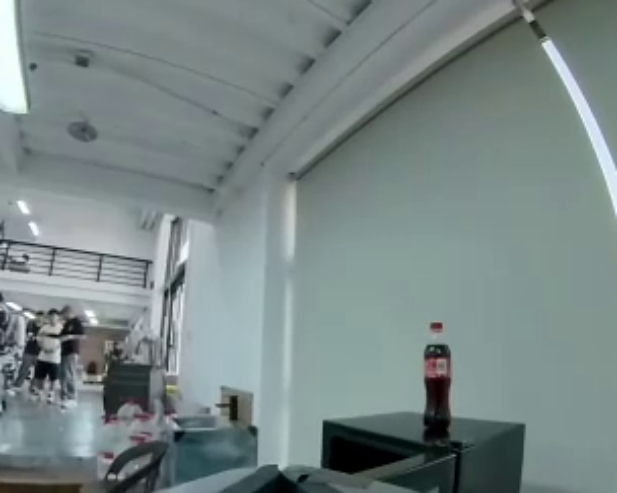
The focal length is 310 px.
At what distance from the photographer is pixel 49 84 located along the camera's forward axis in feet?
5.58

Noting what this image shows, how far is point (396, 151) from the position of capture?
1540 mm

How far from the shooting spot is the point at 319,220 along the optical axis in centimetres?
195.6

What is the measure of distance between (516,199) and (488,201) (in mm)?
109

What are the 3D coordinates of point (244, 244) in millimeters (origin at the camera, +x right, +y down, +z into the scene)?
(-494, -24, 2369)

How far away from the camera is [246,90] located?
2024 millimetres

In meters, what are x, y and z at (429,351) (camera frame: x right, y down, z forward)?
(0.280, 0.231, 0.648)

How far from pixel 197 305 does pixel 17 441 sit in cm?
229.2

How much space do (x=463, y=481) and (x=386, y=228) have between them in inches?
46.91

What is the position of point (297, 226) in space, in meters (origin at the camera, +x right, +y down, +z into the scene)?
(-0.076, -0.144, 2.171)

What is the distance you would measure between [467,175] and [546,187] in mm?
319

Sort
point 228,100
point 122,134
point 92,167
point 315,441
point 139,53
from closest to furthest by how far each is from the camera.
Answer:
point 315,441 → point 139,53 → point 228,100 → point 122,134 → point 92,167

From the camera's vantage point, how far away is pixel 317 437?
1.46 metres

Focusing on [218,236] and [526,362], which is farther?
[218,236]

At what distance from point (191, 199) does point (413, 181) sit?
2411mm

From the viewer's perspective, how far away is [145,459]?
4.881 ft

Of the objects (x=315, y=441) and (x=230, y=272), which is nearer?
(x=315, y=441)

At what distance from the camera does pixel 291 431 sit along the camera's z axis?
1657 mm

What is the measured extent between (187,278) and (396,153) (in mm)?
3132

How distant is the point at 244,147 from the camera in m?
2.58

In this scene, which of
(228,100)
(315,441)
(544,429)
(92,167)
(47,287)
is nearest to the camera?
(544,429)

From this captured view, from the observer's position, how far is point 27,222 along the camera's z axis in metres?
4.48

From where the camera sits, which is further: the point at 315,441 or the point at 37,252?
the point at 37,252
